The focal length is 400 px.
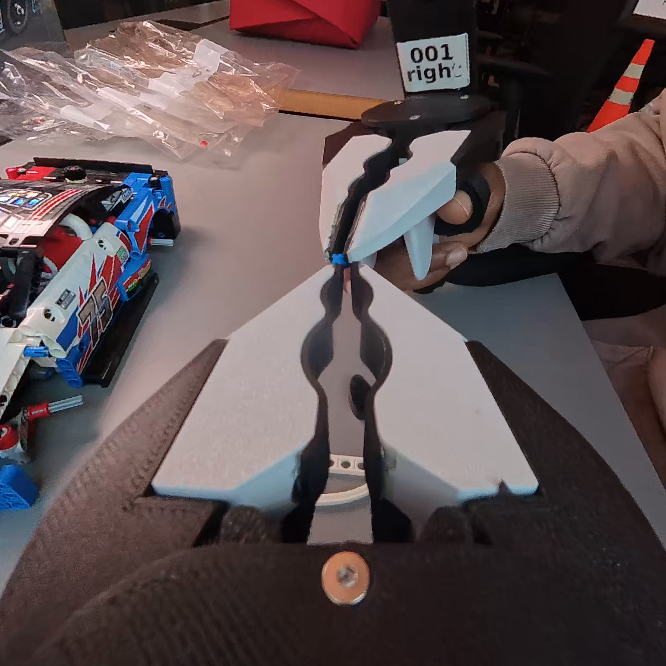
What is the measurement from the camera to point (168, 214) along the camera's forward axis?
1.047 feet

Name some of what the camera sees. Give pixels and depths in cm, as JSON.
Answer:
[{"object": "grey table", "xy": [244, 199], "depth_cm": 39.3}]

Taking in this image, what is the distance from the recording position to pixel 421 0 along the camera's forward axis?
191mm

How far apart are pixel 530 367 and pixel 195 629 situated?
25.4 centimetres

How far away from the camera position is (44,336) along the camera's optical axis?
20.1cm

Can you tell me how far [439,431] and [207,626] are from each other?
45 millimetres

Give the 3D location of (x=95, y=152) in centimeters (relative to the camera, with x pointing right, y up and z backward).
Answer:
(-26.5, 20.4, -44.7)

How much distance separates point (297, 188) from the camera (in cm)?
41.8

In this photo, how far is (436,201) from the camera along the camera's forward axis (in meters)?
0.162

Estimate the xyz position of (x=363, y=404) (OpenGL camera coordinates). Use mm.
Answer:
(18, -38, -221)

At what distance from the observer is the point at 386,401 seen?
0.081 metres

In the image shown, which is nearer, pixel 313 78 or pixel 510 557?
pixel 510 557

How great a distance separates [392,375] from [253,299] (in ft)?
0.707

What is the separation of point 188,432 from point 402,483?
39mm

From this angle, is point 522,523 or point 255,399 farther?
point 255,399

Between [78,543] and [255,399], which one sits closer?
[78,543]

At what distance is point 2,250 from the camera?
8.05 inches

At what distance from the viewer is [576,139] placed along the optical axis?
0.299 meters
